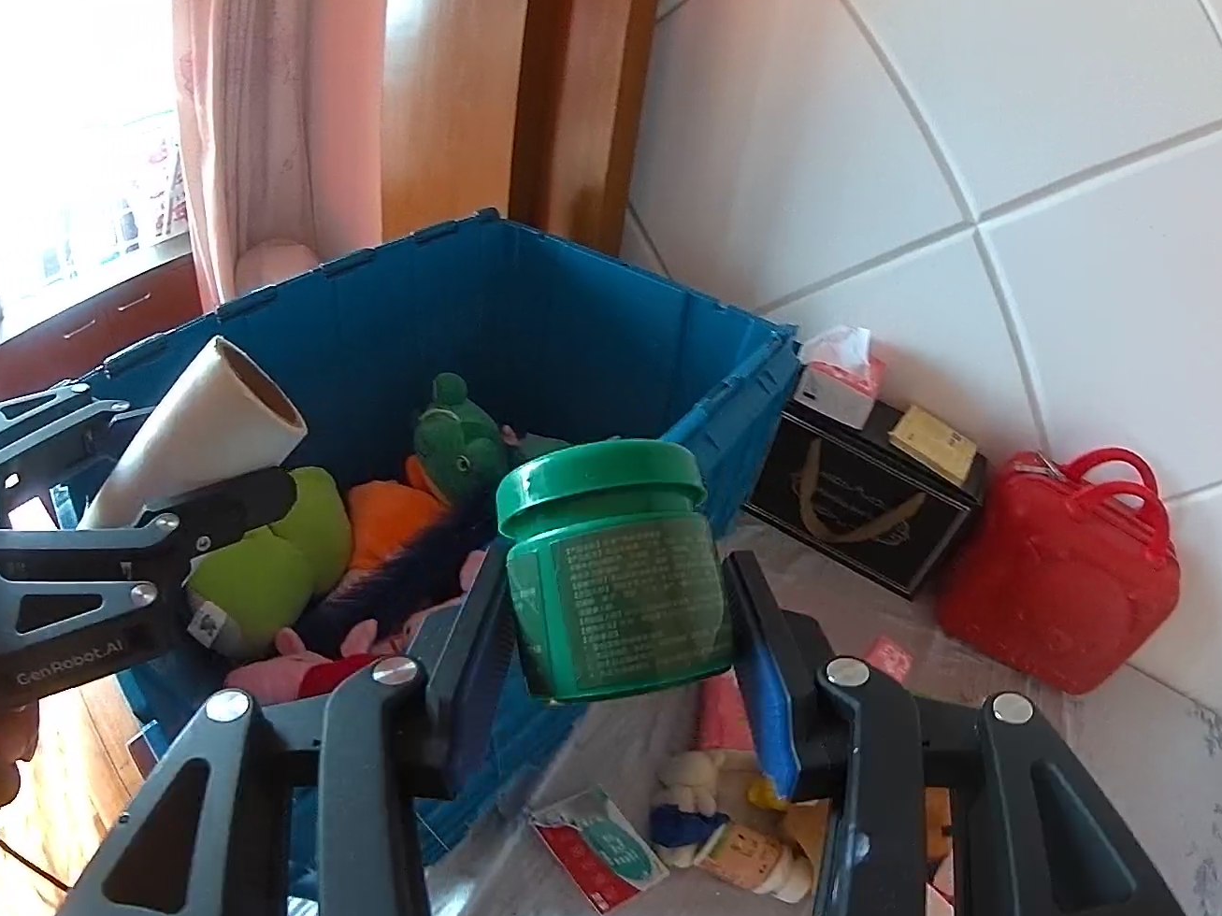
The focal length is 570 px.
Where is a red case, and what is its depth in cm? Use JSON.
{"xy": [1066, 578], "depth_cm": 46.6}
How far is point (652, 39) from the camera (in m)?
0.602
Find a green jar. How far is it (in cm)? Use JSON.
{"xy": [614, 574], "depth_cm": 8.9}
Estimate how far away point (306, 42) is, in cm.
105.9
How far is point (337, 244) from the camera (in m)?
1.325
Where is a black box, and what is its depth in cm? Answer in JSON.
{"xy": [905, 515], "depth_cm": 60.7}
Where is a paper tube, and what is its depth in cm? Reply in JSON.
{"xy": [224, 422], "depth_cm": 14.1}
